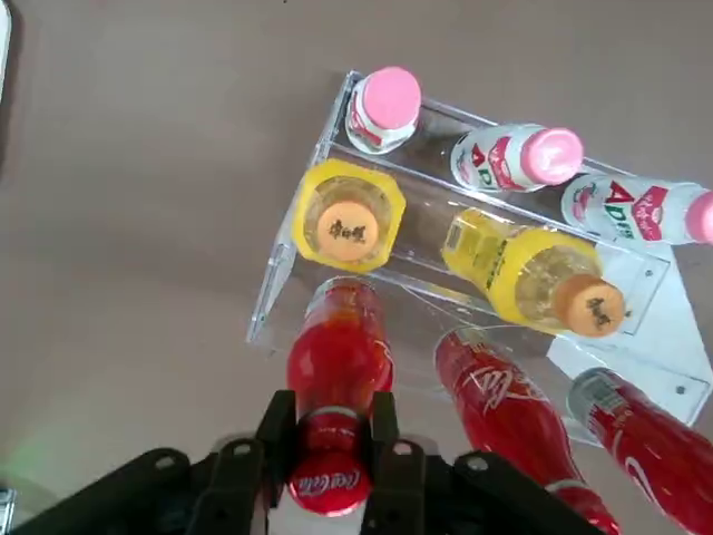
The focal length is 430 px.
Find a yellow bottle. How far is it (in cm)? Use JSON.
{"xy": [538, 275], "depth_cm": 24.5}
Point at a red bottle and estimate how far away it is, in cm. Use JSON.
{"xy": [662, 454], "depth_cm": 26.0}
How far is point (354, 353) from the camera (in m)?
0.179
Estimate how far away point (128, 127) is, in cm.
48.0
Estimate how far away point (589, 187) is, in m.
0.455
